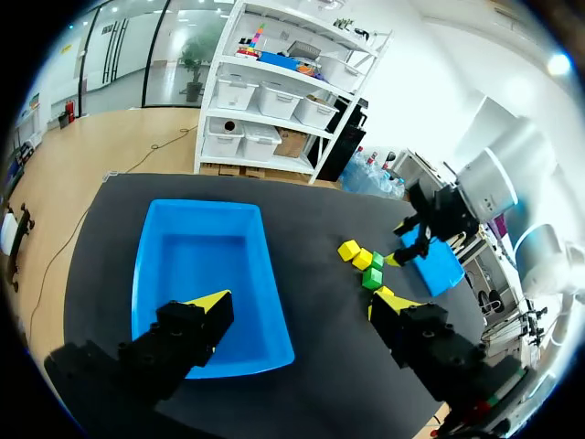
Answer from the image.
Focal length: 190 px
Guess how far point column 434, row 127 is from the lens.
Approximately 2.31 m.
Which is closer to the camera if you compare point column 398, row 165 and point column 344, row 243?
It looks like point column 344, row 243 is nearer.
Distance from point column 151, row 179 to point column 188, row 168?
Approximately 1.25 m.
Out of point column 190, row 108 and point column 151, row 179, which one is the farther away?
The farther one is point column 190, row 108.
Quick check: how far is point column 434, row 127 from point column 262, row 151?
Roughly 2.81 m.
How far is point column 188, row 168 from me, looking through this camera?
Depth: 1.34 m.
